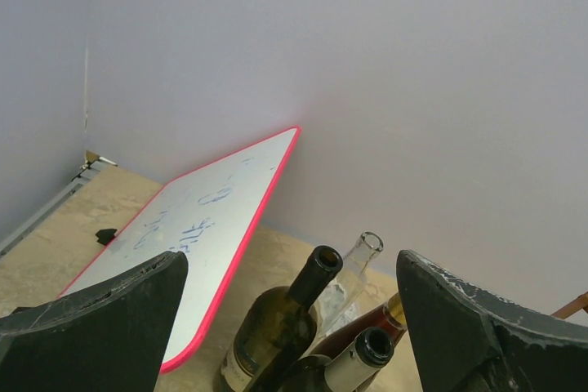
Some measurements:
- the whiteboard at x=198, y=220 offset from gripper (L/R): 12.6 centimeters to the left
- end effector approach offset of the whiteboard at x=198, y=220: 18.7 centimeters
